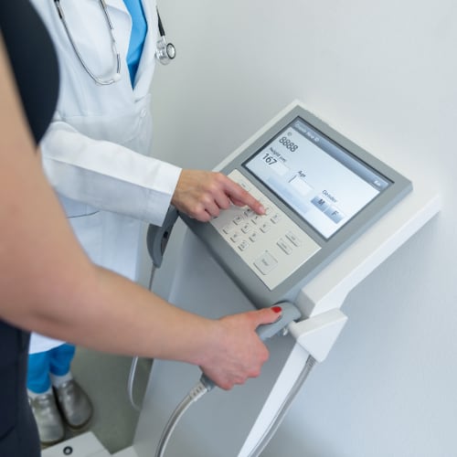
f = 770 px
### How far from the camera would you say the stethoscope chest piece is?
1.61 m.

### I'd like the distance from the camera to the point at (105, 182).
1.44 m.

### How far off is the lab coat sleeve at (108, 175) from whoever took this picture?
1.42 m.

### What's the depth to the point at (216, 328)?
1.19 m.

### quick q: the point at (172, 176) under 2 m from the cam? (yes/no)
Yes.

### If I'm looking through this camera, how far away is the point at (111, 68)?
1.48 m.

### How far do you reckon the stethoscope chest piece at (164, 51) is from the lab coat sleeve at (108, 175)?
0.34 m.

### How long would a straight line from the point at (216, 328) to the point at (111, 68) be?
0.59 m.

